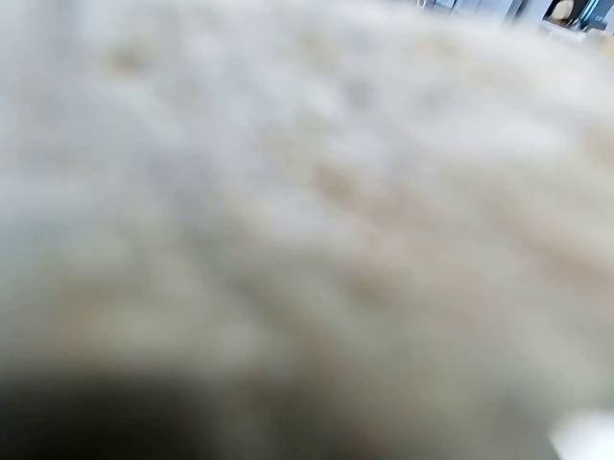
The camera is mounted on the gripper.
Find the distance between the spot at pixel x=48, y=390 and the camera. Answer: The depth is 11.2 cm.
